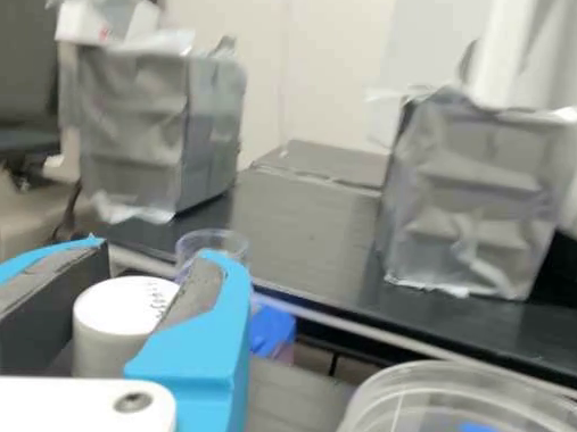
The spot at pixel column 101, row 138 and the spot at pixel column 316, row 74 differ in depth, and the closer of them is the spot at pixel column 101, row 138.
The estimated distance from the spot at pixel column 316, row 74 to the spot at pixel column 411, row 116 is 41.2 inches.
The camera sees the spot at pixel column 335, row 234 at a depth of 15.0 inches.
